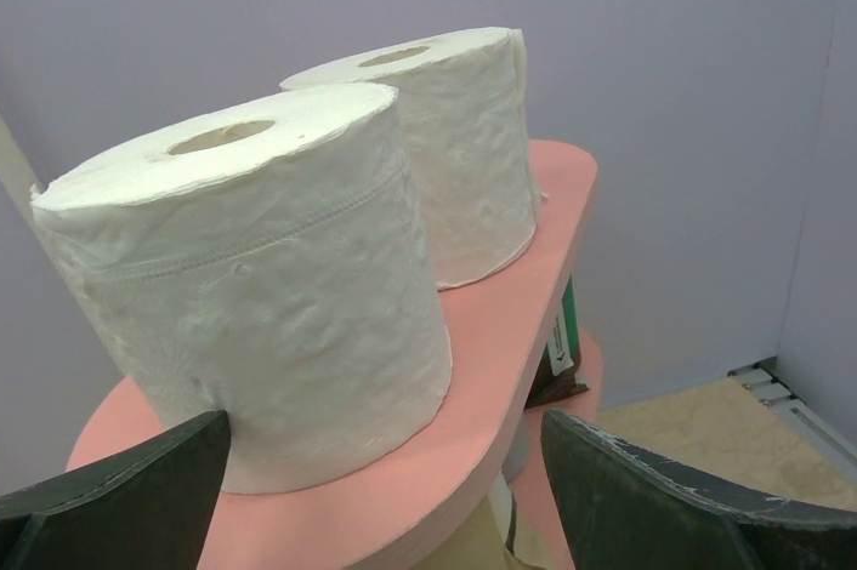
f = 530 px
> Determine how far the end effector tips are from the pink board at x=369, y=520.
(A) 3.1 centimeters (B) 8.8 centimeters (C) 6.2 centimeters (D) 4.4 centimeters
(A)
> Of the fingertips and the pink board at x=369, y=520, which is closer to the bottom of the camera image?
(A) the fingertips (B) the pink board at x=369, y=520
(B)
